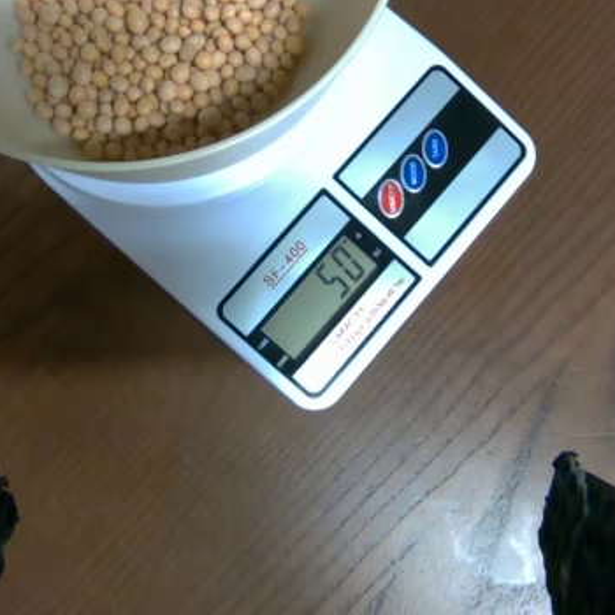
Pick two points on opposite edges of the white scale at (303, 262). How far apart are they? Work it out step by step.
Actual span ≈ 15.4 cm
Edges: (175, 296), (413, 28)
Span in the image = √((413 − 175)² + (296 − 28)²) = 358 px
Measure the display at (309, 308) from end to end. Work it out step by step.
Actual span ≈ 5.2 cm
Edges: (278, 343), (362, 252)
Span in the image = √((362 − 278)² + (343 − 252)²) = 124 px
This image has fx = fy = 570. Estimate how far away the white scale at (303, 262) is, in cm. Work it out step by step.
Distance from the camera = focal length × actual span ÷ span in the image = 570 × 15.4 ÷ 358 = 24.5 cm
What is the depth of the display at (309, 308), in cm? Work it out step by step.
Distance from the camera = focal length × actual span ÷ span in the image = 570 × 5.2 ÷ 124 = 23.9 cm
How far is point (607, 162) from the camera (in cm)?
26.2
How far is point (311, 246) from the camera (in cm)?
23.8
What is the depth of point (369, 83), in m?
0.243
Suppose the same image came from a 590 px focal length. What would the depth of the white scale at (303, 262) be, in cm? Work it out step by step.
Distance from the camera = focal length × actual span ÷ span in the image = 590 × 15.4 ÷ 358 = 25.4 cm
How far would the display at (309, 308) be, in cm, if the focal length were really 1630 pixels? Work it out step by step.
Distance from the camera = focal length × actual span ÷ span in the image = 1630 × 5.2 ÷ 124 = 68.4 cm
